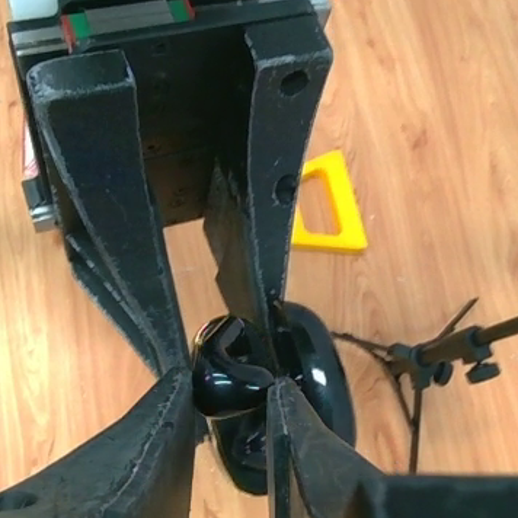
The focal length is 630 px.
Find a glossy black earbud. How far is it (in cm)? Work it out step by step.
Location: (233, 379)
Opposite edges: (192, 368), (267, 368)
Size in the image = 267 - 192 = 75 px
True size ≈ 1.7 cm
Distance = focal length × true size / size in the image = 630 × 1.7 / 75 = 14.3 cm
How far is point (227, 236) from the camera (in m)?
0.20
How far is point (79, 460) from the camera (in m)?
0.09
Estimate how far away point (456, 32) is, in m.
0.65
